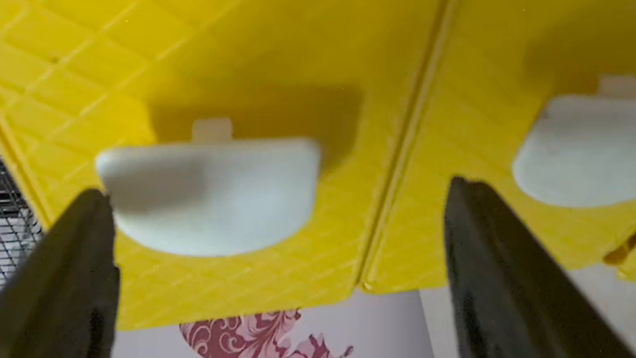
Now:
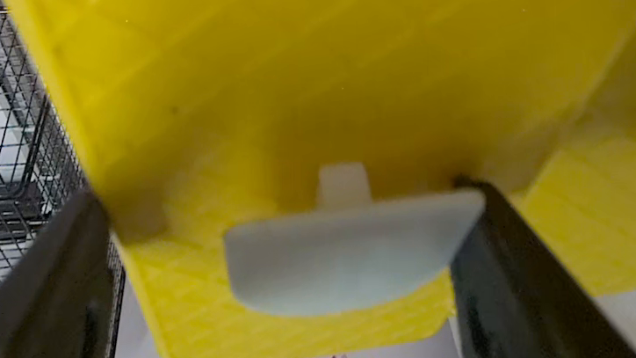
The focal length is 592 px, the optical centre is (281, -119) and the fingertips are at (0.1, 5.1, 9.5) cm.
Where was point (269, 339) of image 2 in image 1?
[192, 293]
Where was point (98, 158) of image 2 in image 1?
out of view
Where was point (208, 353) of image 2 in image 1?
[138, 303]
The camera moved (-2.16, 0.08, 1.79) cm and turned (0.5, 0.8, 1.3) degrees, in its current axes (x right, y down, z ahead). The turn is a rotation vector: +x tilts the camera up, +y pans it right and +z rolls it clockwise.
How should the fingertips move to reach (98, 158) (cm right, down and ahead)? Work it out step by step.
Same point in image 1: out of view, so can't triangulate
Depth by eye ≈ 8.1 cm
Right of the camera ≈ -2.5 cm
Down from the camera ≈ 3.5 cm
Offset = (right, down, depth) − fingertips = (-2.5, 3.5, 8.1) − (0.1, 5.1, 9.5) = (-2.6, -1.6, -1.4) cm
Between the fingers? no
